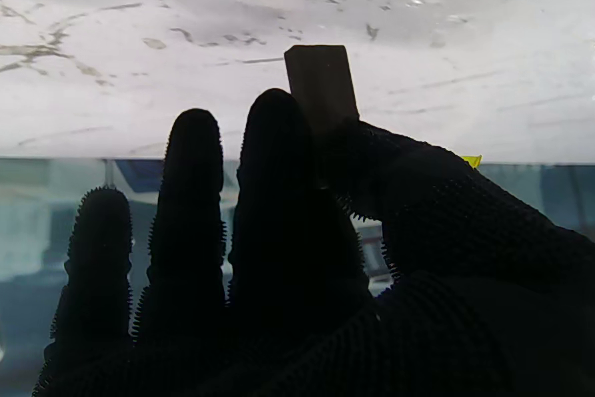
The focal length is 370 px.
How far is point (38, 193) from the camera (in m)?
0.493
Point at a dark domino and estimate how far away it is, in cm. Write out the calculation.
Position in the image: (321, 86)
Edge pixels: (294, 97), (353, 86)
Size in pixels = sqrt((353 - 294)^2 + (97 - 86)^2) = 60 px
True size: about 1.9 cm
Depth = focal length * true size / size in pixels = 370 * 1.9 / 60 = 11.7 cm
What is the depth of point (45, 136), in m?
0.274
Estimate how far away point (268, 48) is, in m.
0.153
